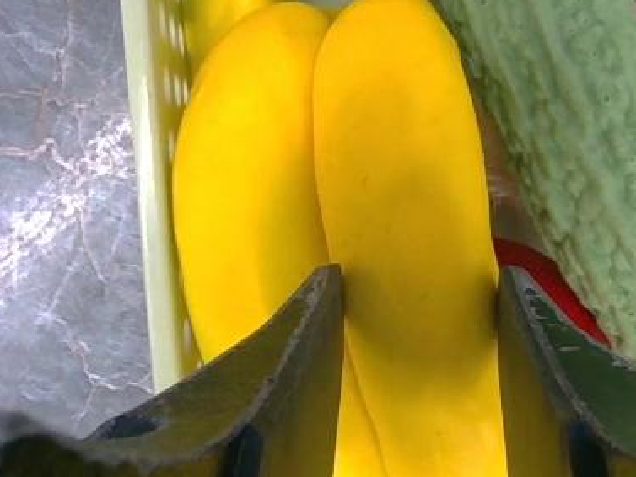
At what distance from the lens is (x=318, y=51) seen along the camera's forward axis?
0.15 meters

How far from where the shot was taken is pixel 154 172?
162 millimetres

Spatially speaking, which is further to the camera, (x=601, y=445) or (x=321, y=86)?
(x=321, y=86)

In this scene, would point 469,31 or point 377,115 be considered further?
point 469,31

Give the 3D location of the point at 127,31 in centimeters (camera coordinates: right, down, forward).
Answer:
(-3.9, -4.4, 15.8)

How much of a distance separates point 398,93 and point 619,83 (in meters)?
0.06

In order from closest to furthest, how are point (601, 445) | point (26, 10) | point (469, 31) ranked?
point (601, 445), point (469, 31), point (26, 10)

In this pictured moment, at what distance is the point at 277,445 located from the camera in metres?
0.07

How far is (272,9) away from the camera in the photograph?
164 mm

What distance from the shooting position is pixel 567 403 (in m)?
0.08

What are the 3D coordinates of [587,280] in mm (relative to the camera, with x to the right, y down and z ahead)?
(65, 10, 170)

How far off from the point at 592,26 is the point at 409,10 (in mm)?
42

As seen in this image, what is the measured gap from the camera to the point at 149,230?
0.538 feet

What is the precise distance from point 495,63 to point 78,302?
0.16 metres

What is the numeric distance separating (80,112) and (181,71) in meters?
0.07

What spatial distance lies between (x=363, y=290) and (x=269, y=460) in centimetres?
7.6

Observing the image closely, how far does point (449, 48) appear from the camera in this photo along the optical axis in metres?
0.14

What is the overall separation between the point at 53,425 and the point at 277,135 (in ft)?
0.49

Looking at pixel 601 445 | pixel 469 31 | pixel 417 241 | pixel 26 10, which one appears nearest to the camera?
pixel 601 445

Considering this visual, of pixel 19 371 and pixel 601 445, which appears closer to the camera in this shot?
pixel 601 445

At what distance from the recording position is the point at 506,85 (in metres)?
0.16

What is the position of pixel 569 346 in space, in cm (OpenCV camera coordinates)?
(3.5, 1.5, 9.7)

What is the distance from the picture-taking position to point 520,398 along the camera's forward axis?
88 millimetres
